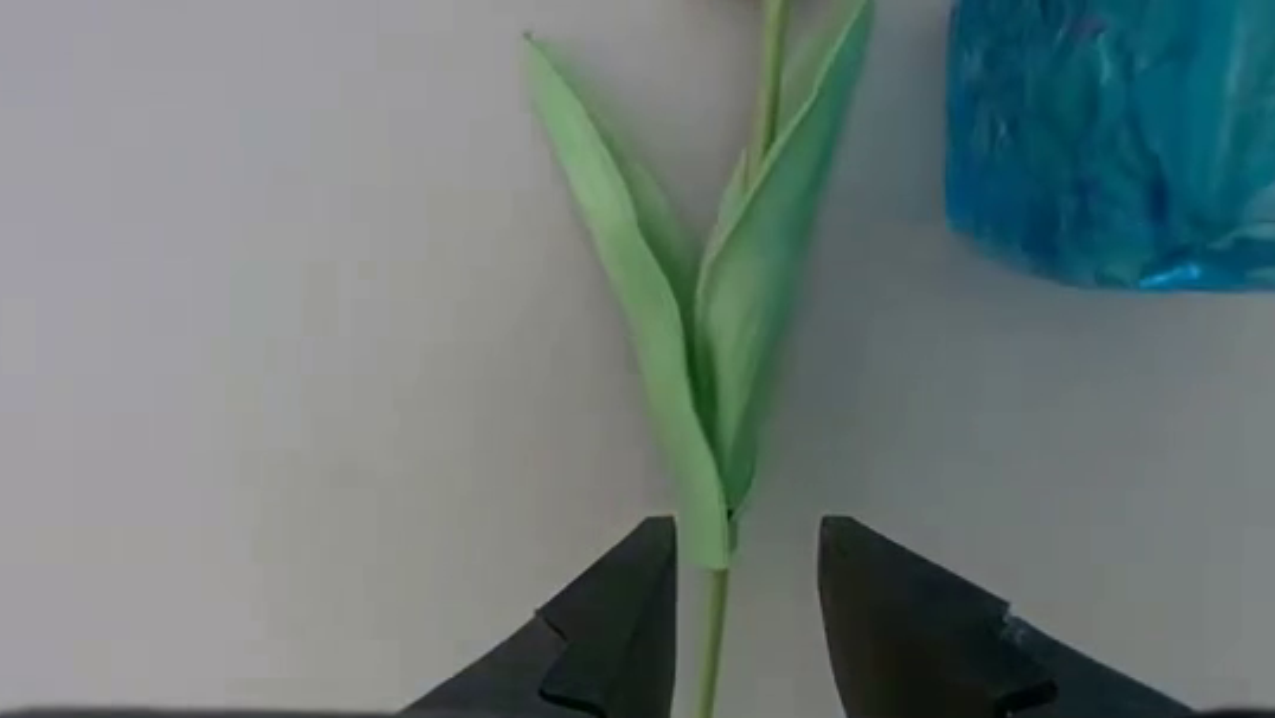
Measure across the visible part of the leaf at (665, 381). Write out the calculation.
Physical size ≈ 9.0 cm
Edges: (567, 83), (727, 567)
Size in pixels = √((727 - 567)² + (567 - 83)²) = 510 px
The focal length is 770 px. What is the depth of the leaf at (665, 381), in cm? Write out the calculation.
Depth = focal length × physical size / size in pixels = 770 × 9.0 / 510 = 13.6 cm
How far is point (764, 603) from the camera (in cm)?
15.3
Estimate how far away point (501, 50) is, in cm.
13.7
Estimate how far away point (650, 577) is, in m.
0.083
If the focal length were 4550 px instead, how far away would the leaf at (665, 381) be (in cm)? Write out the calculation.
Depth = focal length × physical size / size in pixels = 4550 × 9.0 / 510 = 80.3 cm
